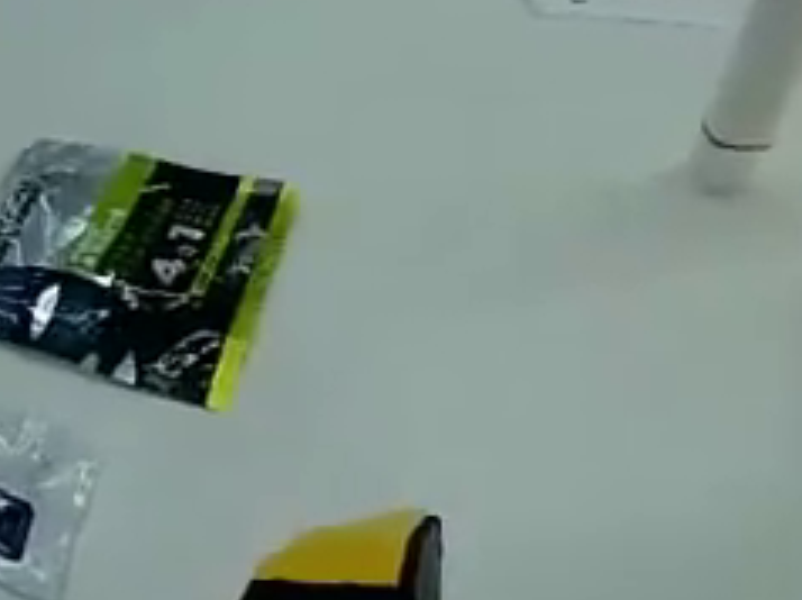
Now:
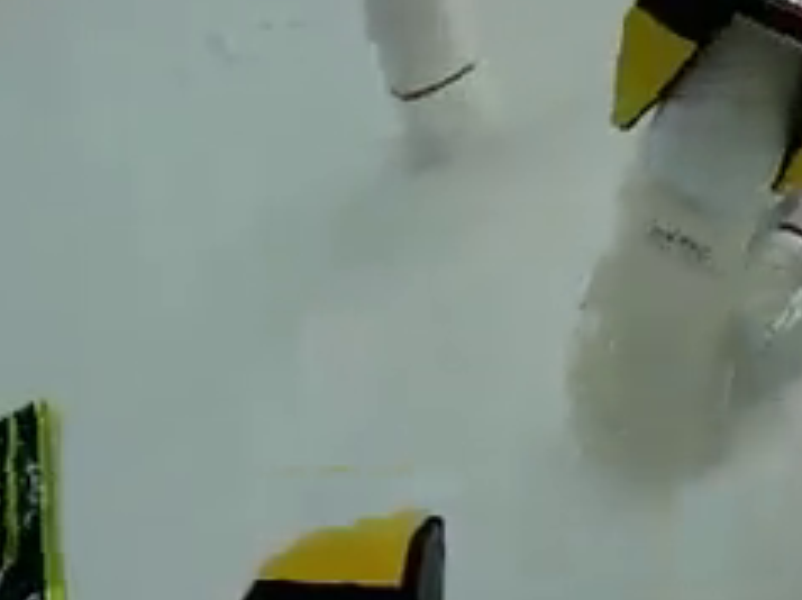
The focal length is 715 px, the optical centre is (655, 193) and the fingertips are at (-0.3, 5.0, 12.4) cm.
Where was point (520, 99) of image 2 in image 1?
[781, 188]
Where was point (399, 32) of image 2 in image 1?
[742, 92]
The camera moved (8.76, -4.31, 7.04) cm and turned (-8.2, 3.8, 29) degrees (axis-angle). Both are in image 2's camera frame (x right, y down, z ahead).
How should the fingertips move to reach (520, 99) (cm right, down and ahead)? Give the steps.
Match in image 1: (781, 188)
Lens distortion: small
With the camera's turn undone = (781, 188) rotated by (8.2, -3.8, -29) degrees = (692, 40)
Shift in x = 692 − 520 = 172 px
Pixels from centre = 692 − 655 = 37 px
Depth = (focal length × move right − pixels from centre × move ahead) / shift = (715 × 8.76 − 37 × 7.04) / 172 = (6263.4 − 260.48) / 172 = 6002.92 / 172 = 34.9 cm
Right of the camera ≈ -6.7 cm
Down from the camera ≈ -4.7 cm
From the fingertips = (right, down, depth) − fingertips = (-6.7, -4.7, 34.9) − (-0.3, 5.0, 12.4) = (-6.4, -9.7, 22.5) cm
Between the fingers? no
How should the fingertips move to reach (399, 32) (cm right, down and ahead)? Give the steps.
Match in image 1: (742, 92)
Lens distortion: too large to triangulate
Depth by eye ≈ 28.0 cm
Right of the camera ≈ -10.7 cm
Down from the camera ≈ -6.8 cm
From the fingertips = (right, down, depth) − fingertips = (-10.7, -6.8, 28.0) − (-0.3, 5.0, 12.4) = (-10.4, -11.8, 15.6) cm
Between the fingers? no
